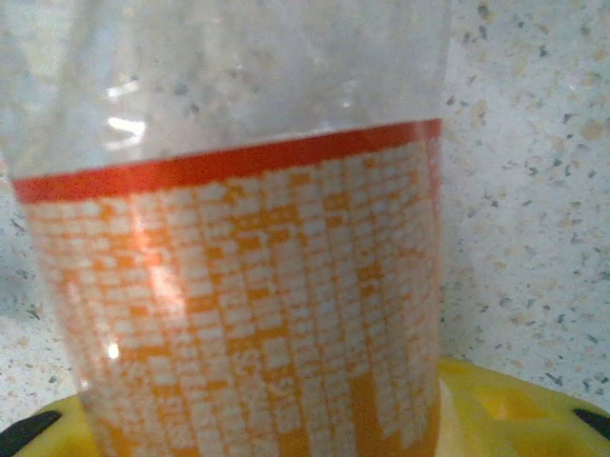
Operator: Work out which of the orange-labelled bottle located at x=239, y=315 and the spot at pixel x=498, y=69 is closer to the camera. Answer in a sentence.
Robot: Between the orange-labelled bottle located at x=239, y=315 and the spot at pixel x=498, y=69, the one that comes first in depth is the orange-labelled bottle located at x=239, y=315.
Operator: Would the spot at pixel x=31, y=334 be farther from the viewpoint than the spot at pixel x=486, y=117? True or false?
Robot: true
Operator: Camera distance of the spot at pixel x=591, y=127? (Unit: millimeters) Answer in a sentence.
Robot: Relative to the camera, the spot at pixel x=591, y=127 sits at a depth of 78 millimetres.
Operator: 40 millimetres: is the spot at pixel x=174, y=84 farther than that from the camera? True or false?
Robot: true
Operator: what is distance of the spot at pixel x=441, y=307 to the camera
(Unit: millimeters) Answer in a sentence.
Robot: The scene depth at the spot at pixel x=441, y=307 is 92 millimetres.
